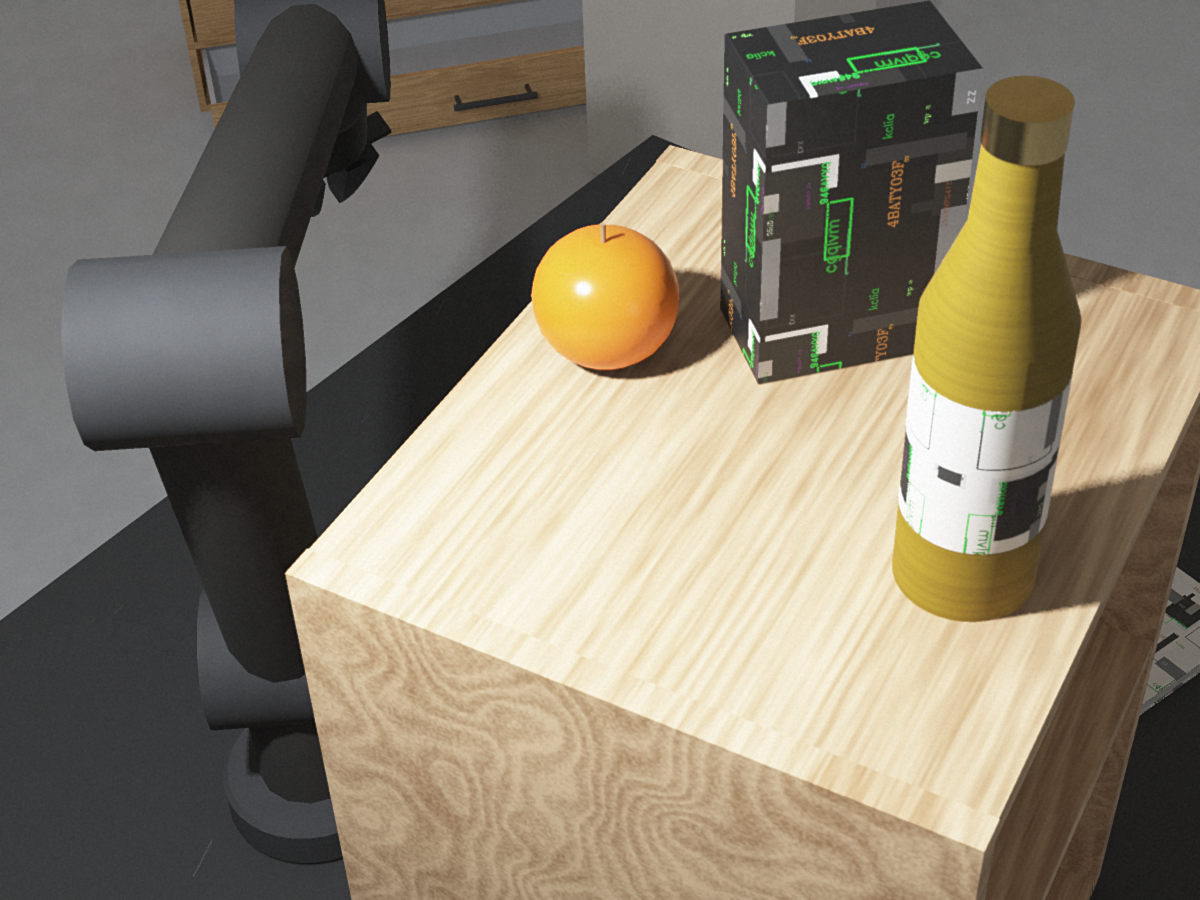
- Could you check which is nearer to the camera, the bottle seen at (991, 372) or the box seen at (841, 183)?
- The bottle.
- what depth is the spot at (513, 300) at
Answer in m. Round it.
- 1.7 meters.
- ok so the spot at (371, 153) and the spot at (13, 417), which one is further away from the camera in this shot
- The spot at (13, 417).
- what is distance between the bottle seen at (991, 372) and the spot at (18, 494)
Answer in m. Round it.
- 2.0 meters.
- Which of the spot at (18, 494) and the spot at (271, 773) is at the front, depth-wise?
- The spot at (271, 773).
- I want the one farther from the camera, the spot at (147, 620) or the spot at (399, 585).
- The spot at (147, 620).
